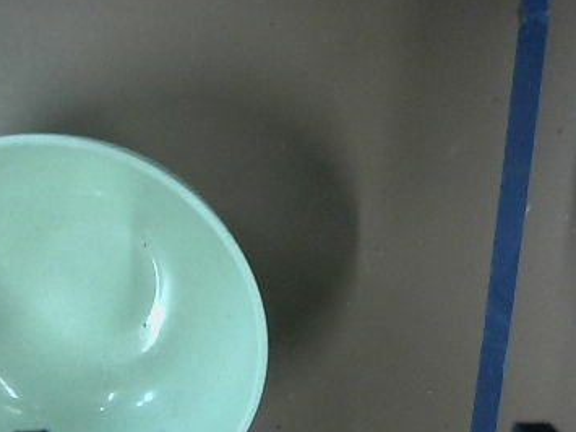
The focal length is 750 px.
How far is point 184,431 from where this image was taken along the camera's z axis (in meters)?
0.26

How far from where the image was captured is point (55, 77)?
0.26 metres

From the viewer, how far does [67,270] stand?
27.1cm

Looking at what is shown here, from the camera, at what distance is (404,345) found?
293 millimetres

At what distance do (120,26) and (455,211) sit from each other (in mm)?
135

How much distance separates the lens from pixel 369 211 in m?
0.28

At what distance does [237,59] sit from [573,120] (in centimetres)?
11.8

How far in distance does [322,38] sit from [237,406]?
12.5 centimetres

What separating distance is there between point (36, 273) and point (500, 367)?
0.584 ft

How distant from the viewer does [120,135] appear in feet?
0.87

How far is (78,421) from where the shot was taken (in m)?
0.27

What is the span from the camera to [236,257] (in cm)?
21.9

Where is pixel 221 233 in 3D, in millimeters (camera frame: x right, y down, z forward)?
(-19, 5, 217)

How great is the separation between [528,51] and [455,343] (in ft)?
0.36

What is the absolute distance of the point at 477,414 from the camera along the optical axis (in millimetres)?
304

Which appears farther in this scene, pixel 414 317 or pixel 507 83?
pixel 414 317

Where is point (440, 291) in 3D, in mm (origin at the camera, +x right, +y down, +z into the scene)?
(56, 28, 287)

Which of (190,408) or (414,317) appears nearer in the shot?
(190,408)

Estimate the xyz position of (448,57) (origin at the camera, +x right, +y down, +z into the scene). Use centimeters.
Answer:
(5.5, -5.4, 26.1)

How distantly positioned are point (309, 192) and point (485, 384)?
0.337 ft

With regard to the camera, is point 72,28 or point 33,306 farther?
point 33,306
